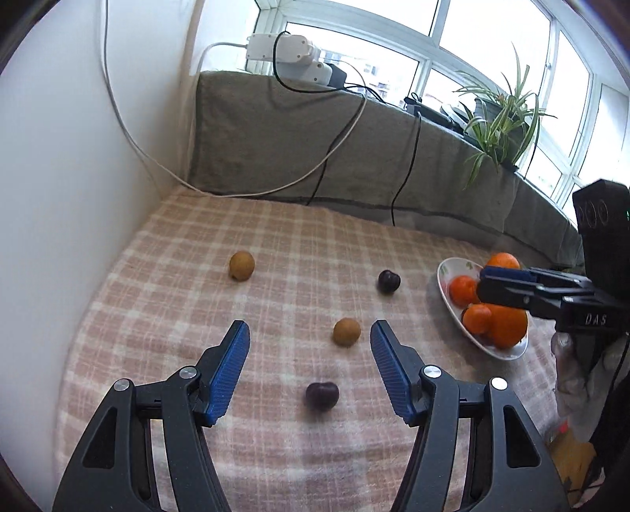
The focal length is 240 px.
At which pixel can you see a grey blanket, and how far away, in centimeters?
(276, 130), 32.4 centimeters

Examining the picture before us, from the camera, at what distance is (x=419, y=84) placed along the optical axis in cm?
82.8

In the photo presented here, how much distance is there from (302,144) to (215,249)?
20.6 centimetres

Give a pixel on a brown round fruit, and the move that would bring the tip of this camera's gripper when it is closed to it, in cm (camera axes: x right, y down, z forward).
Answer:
(347, 332), offset (3.3, 2.9, 8.1)

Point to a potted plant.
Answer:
(500, 118)

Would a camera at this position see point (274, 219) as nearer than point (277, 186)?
Yes

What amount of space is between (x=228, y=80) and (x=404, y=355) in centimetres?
38.1

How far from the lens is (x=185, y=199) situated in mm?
330

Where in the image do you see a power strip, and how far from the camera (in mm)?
(291, 55), 252 mm

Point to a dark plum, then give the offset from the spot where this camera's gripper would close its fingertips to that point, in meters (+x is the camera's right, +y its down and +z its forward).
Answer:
[322,396], offset (0.009, 0.063, 0.027)

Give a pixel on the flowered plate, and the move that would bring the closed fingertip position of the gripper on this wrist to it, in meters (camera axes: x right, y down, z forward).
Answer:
[445, 272], offset (0.187, -0.021, 0.168)

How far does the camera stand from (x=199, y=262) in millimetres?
250

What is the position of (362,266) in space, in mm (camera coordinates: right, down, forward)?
(68, 5, 311)

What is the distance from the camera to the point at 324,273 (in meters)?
0.284

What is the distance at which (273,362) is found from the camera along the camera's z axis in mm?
187

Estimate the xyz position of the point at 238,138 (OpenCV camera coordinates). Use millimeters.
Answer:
(-112, -190, 328)

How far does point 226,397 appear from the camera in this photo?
76 millimetres

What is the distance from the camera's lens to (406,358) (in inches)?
3.32

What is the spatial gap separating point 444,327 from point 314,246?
198 mm

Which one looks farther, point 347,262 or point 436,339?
point 347,262

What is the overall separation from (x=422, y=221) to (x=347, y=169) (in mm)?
193

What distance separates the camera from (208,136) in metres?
0.319

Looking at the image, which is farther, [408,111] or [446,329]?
[408,111]
